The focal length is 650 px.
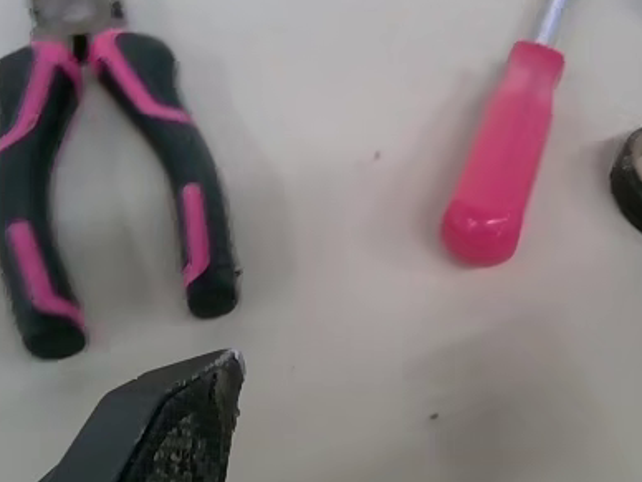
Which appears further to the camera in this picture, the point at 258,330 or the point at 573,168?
the point at 573,168

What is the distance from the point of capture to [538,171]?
0.195m

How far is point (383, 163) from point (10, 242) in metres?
0.098

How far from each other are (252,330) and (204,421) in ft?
0.238

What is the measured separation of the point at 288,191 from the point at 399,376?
6.3cm

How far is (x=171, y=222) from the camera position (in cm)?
18.0

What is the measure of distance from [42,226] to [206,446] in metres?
0.099

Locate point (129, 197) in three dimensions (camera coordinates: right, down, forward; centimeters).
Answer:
(-5.0, -1.1, 18.4)

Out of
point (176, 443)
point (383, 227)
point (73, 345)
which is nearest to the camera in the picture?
point (176, 443)

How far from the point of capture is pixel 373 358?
0.155 metres

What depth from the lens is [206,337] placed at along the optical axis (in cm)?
15.8

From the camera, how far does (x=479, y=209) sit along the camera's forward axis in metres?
0.169

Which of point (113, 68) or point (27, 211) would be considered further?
point (113, 68)

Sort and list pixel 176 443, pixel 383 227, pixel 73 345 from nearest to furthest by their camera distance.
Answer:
pixel 176 443 < pixel 73 345 < pixel 383 227

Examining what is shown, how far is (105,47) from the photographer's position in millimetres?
204

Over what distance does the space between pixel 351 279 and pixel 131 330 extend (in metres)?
0.054

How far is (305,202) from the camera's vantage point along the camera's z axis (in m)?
0.185

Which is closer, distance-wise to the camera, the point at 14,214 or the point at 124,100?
the point at 14,214

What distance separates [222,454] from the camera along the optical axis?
9.4 cm

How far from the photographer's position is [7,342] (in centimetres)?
15.7

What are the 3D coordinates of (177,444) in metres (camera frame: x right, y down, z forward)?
(-0.016, 0.024, 0.077)

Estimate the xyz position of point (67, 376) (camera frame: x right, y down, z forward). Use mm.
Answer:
(-55, 30, 151)

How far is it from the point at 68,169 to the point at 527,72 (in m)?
0.135
